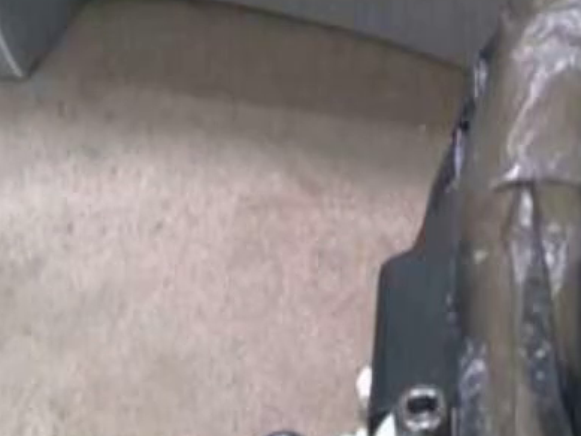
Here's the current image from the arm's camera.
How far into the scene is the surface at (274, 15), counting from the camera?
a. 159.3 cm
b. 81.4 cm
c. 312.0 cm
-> b
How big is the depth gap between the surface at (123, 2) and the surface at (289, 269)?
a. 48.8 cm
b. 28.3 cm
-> b
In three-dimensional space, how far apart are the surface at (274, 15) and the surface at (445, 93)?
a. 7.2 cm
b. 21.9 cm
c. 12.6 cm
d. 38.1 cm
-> b
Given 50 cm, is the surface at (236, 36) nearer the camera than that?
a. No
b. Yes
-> a
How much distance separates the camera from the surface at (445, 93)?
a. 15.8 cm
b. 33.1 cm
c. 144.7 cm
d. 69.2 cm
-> d
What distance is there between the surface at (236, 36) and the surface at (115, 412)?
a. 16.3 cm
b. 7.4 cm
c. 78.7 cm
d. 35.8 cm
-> d
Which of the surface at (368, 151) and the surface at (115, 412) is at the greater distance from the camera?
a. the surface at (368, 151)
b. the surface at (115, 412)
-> a
